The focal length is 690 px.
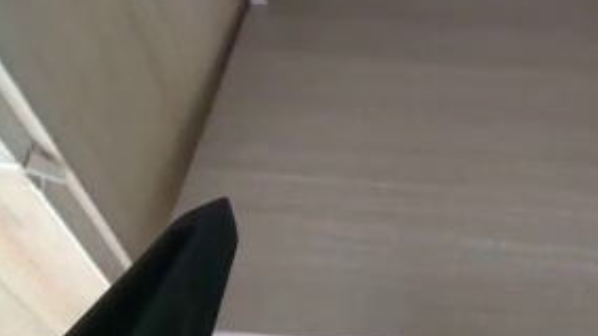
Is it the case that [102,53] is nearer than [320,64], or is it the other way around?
[102,53]

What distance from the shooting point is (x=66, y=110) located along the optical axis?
421 mm

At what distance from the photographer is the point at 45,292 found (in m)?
0.53

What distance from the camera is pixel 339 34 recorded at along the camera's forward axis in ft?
1.97

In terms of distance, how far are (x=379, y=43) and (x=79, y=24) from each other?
24.7cm

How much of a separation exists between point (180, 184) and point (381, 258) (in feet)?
0.59

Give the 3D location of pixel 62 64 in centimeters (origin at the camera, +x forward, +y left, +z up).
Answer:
(41.6, 12.4, 5.4)

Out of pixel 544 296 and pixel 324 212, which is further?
pixel 324 212

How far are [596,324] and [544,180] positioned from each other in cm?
11.6

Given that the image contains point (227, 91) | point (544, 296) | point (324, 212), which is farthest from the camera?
point (227, 91)

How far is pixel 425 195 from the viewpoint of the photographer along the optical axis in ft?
1.58

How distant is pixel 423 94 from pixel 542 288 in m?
0.19

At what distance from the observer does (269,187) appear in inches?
19.86

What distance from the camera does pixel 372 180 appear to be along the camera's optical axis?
49.6 cm

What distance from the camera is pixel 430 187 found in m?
0.49

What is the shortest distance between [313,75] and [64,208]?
22.1 centimetres

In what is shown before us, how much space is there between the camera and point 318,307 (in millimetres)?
436

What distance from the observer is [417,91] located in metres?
0.55

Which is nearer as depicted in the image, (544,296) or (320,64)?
(544,296)

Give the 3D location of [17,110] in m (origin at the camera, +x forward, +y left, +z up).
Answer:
(0.394, 0.139, 0.027)

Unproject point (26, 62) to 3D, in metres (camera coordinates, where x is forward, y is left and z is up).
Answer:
(0.388, 0.132, 0.051)

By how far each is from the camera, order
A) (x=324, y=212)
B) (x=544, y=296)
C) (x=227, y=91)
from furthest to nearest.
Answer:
(x=227, y=91) > (x=324, y=212) > (x=544, y=296)

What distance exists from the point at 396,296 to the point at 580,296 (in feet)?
0.38
